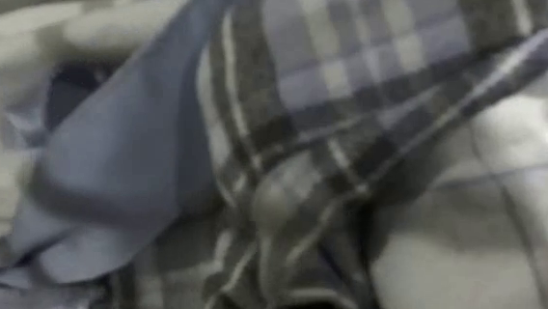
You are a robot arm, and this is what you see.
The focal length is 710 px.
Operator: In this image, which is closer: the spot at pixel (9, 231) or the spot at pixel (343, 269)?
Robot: spot at pixel (343, 269)
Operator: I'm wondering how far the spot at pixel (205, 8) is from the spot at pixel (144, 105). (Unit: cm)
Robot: 2.4
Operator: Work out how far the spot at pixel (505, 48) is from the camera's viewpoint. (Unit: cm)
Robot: 11.4
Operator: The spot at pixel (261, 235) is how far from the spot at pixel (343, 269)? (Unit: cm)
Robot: 1.7
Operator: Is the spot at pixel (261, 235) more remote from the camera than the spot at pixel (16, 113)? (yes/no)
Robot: no
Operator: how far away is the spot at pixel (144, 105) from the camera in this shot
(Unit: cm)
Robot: 15.2
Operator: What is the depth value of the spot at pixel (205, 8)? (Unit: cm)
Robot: 14.8
